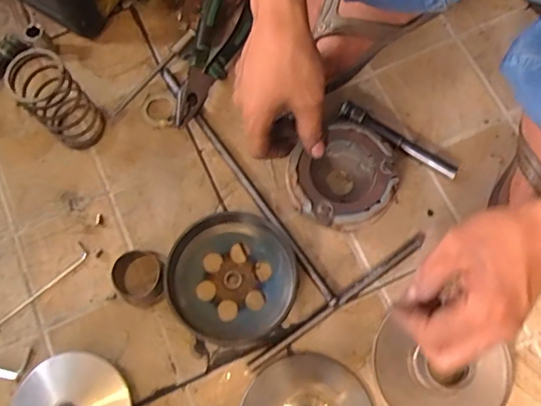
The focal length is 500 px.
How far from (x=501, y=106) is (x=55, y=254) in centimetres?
47.2

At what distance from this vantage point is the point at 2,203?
1.646 feet

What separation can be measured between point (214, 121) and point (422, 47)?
240 millimetres

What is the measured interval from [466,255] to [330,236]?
0.159m

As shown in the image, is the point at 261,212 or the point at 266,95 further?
the point at 261,212

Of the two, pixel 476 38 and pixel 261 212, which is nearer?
pixel 261 212

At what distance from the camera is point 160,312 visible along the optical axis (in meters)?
0.469

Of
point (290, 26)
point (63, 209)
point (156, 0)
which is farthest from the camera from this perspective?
point (156, 0)

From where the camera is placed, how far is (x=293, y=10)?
0.402 metres

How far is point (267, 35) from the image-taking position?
418 mm

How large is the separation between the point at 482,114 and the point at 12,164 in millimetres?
487

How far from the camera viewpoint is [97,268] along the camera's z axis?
0.483 metres

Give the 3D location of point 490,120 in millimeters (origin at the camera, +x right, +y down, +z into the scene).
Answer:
(225, -85, 513)

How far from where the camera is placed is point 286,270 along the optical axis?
46.5 centimetres

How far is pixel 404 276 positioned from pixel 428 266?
108 millimetres

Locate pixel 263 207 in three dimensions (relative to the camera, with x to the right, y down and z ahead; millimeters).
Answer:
(-6, 5, 486)

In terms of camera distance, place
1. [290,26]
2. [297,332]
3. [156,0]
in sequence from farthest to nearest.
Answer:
[156,0] > [297,332] > [290,26]

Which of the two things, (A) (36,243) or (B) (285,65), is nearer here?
(B) (285,65)

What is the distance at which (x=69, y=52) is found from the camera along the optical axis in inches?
21.75

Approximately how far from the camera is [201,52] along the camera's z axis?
509mm

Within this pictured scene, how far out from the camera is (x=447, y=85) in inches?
20.77

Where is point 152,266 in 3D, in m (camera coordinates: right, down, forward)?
(-0.115, 0.062, 0.487)

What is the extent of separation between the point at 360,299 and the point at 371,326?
26mm
